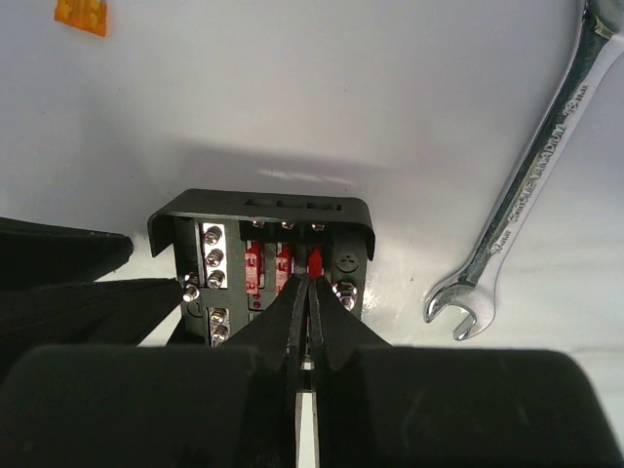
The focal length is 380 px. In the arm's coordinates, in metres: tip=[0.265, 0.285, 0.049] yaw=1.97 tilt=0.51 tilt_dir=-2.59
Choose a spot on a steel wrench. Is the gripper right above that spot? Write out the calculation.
Steel wrench: at (469, 290)
Where the gripper would land: (303, 268)
Error right in the picture: about 0.077 m
Error up in the picture: about -0.019 m
Picture right, in the arm's axes = (cos(yaw), sin(yaw)) = (cos(1.97), sin(1.97)) = (-0.389, 0.921)
Picture up, in the arm's axes = (-sin(yaw), cos(yaw)) = (-0.921, -0.389)
Move = error right * picture right + error up * picture up = 0.077 * (-0.389, 0.921) + (-0.019) * (-0.921, -0.389) = (-0.012, 0.078) m
Goal = tip + move = (0.265, 0.285) + (-0.012, 0.078) = (0.253, 0.363) m
Length of the move = sqrt((-0.012)^2 + 0.078^2) = 0.079 m
Lined up (within 0.02 m)? 0.079 >= 0.02, so no
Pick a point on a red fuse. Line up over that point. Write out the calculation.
Red fuse: at (254, 253)
Where the gripper would land: (303, 268)
Error right in the picture: about -0.019 m
Error up in the picture: about 0.009 m
Picture right, in the arm's axes = (cos(yaw), sin(yaw)) = (cos(1.97), sin(1.97)) = (-0.389, 0.921)
Picture up, in the arm's axes = (-sin(yaw), cos(yaw)) = (-0.921, -0.389)
Move = error right * picture right + error up * picture up = -0.019 * (-0.389, 0.921) + 0.009 * (-0.921, -0.389) = (-0.001, -0.021) m
Goal = tip + move = (0.265, 0.285) + (-0.001, -0.021) = (0.264, 0.264) m
Length of the move = sqrt((-0.001)^2 + (-0.021)^2) = 0.021 m
Lined up before moving (within 0.02 m)? 0.021 >= 0.02, so no
